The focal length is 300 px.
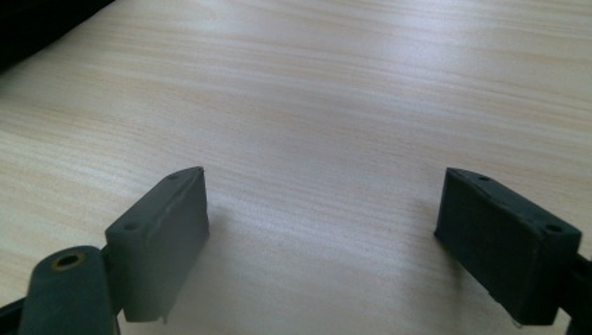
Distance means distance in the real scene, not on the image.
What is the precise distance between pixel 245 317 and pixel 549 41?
7.46 inches

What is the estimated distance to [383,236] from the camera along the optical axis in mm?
105

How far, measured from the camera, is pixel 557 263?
2.34 inches

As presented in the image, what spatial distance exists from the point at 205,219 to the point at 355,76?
9.2 cm

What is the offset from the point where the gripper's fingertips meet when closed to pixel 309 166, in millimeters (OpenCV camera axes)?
(-4, -7, 5)

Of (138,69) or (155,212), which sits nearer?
(155,212)

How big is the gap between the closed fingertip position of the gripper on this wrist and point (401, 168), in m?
0.03

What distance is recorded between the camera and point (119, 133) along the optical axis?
0.408 ft

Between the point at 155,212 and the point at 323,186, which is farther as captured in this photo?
the point at 323,186

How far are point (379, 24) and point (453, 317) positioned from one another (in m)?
0.14

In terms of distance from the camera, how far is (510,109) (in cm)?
13.1

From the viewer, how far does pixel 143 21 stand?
6.26 inches

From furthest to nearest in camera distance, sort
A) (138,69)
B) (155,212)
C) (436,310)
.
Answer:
1. (138,69)
2. (436,310)
3. (155,212)

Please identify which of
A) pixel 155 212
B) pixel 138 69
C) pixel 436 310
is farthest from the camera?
pixel 138 69

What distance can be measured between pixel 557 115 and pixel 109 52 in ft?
0.68

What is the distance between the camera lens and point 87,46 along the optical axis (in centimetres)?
15.0

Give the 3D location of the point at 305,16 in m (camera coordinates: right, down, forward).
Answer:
(0.005, -0.080, 0.161)

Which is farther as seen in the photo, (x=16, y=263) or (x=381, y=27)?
(x=381, y=27)

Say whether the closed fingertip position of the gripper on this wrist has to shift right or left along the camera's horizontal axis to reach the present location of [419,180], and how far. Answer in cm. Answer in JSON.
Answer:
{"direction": "right", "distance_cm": 3.8}

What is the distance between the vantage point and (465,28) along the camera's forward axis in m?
0.16

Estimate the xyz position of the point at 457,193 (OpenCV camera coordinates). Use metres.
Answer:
(0.044, 0.007, 0.082)

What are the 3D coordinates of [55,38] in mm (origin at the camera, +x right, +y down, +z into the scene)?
(-122, -65, 152)

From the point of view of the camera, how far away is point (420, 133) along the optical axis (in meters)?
0.12

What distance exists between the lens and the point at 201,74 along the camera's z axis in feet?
0.46

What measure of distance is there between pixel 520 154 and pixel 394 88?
0.06 meters

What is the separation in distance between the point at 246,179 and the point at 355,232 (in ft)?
0.14

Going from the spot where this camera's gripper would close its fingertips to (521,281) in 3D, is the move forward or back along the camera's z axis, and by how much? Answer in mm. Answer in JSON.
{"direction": "back", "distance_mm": 49}
